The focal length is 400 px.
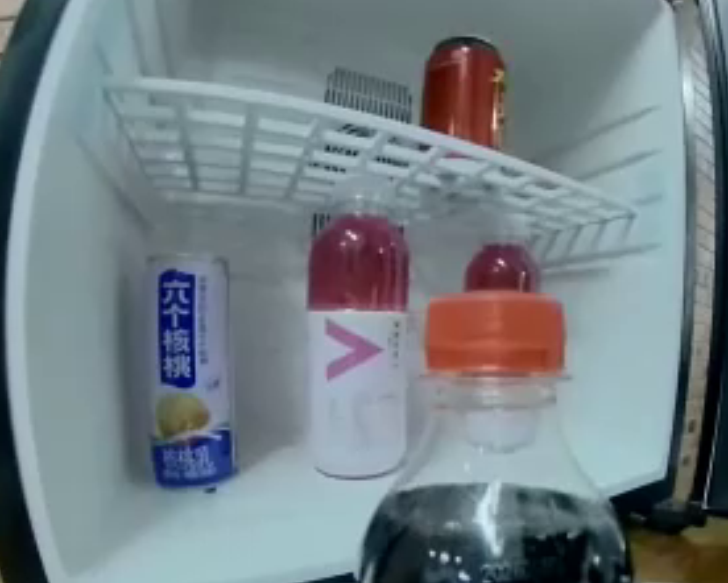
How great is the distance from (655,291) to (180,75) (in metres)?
0.43

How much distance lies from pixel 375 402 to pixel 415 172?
149mm

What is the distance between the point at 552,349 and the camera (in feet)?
0.28

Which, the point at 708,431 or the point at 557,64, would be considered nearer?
the point at 708,431

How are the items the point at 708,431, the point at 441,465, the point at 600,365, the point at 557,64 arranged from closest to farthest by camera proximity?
the point at 441,465, the point at 708,431, the point at 600,365, the point at 557,64

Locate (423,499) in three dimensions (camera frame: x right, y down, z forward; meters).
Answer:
(0.012, 0.047, 0.082)

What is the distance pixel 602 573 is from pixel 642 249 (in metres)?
0.29

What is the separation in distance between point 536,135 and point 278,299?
1.047ft

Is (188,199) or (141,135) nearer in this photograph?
(141,135)

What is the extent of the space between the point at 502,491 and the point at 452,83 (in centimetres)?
29.4

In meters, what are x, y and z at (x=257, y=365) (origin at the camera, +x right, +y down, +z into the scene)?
(-0.094, 0.061, 0.352)

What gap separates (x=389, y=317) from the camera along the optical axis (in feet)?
0.79

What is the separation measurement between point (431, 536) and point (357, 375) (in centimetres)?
15.6

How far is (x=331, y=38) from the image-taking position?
15.39 inches

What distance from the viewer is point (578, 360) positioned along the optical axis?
0.33 metres

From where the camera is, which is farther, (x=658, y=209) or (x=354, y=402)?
(x=658, y=209)

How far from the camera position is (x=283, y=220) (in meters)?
0.37

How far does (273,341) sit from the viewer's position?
14.10 inches

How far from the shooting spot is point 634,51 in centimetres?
30.0

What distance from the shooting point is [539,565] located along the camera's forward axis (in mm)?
62

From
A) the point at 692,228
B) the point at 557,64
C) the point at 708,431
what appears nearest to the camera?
the point at 708,431

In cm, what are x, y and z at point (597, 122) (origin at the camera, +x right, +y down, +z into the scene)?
(20.8, -17.2, 33.6)

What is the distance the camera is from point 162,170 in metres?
0.27
